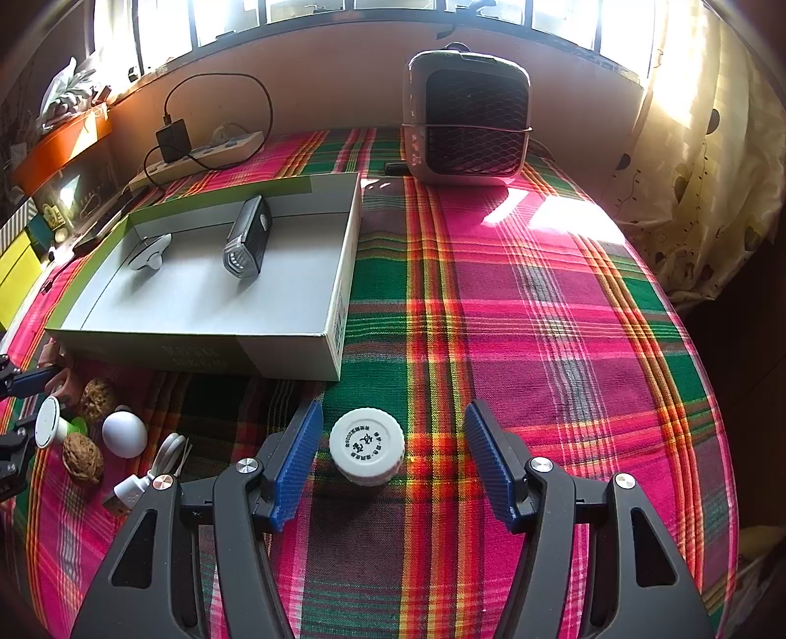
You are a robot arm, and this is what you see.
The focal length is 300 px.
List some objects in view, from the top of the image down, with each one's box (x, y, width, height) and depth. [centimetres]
1. portable heater: [403, 43, 128, 142], 19.8 cm
2. black power adapter: [156, 118, 36, 46], 31.5 cm
3. white power strip: [128, 132, 136, 61], 32.6 cm
4. white cardboard box: [46, 174, 315, 207], 15.7 cm
5. black bicycle light: [223, 195, 49, 83], 16.2 cm
6. white plastic part: [129, 233, 42, 37], 18.1 cm
7. white bottle cap: [329, 408, 76, 78], 9.9 cm

